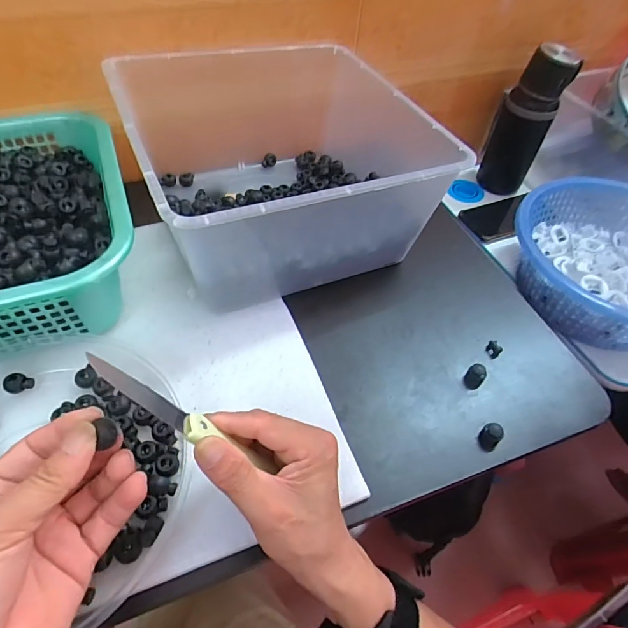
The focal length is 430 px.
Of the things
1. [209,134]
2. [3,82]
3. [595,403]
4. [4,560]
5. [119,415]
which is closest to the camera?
[4,560]

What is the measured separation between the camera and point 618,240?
63.7 centimetres

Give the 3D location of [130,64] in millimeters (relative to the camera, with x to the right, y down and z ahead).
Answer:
(-201, -273, 473)

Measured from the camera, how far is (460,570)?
1054mm

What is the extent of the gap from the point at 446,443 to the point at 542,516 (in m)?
1.120

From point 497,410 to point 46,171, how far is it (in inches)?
20.65

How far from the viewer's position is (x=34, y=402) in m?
0.367

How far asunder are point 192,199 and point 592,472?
43.94 inches

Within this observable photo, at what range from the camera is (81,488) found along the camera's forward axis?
0.263 metres

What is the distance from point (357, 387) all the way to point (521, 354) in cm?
17.6

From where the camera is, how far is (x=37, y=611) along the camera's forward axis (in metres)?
0.210

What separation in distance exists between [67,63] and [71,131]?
0.228 feet

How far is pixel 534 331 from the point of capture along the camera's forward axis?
1.497ft

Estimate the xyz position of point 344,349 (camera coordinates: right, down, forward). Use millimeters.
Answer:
(31, 36, 441)

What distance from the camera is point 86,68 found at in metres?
0.484

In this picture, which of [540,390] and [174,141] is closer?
[540,390]

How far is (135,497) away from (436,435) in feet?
0.838

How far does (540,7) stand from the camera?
24.83 inches

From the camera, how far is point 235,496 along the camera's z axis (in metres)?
0.257

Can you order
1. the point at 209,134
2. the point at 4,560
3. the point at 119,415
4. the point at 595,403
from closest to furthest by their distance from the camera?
the point at 4,560 → the point at 119,415 → the point at 595,403 → the point at 209,134

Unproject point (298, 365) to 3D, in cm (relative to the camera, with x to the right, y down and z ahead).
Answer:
(-1.4, 4.8, 39.8)

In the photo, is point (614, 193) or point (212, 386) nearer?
point (212, 386)

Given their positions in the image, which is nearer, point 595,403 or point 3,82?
point 595,403
